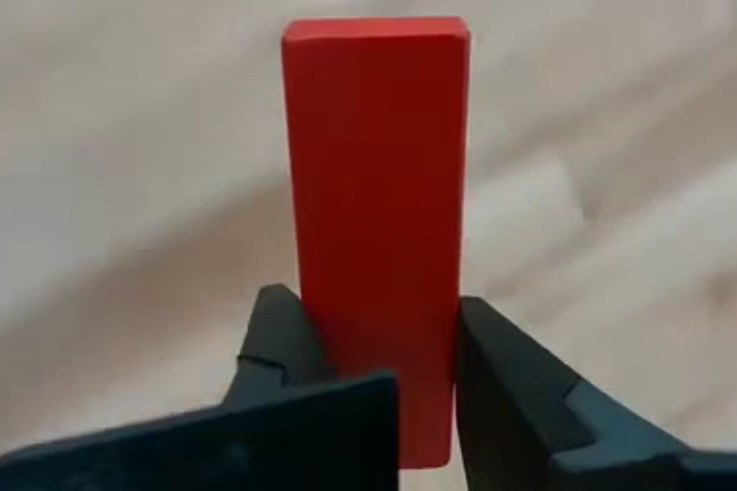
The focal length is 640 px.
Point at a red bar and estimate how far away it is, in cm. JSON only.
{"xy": [375, 68], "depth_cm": 8.4}
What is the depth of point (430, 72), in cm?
8.4
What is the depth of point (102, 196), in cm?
21.0
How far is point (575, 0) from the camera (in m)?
0.249
